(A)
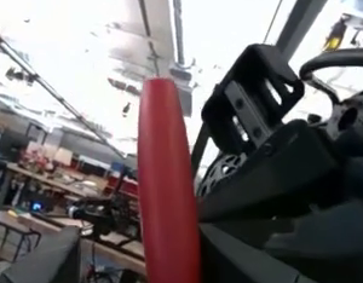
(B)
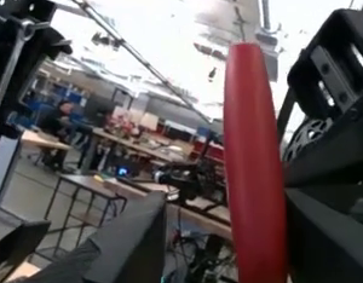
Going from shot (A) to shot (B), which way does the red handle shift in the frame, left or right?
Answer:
Right
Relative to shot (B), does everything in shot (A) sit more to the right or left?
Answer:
Left
